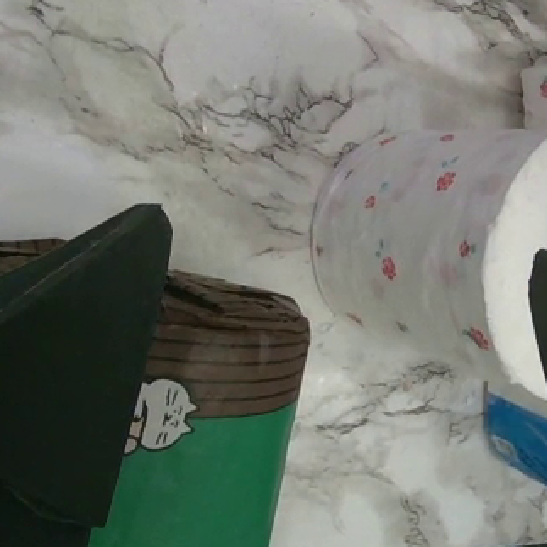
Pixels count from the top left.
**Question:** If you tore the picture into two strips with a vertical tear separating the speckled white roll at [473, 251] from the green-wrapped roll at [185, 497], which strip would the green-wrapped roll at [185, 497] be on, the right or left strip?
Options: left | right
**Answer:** left

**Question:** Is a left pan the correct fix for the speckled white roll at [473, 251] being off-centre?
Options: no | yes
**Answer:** no

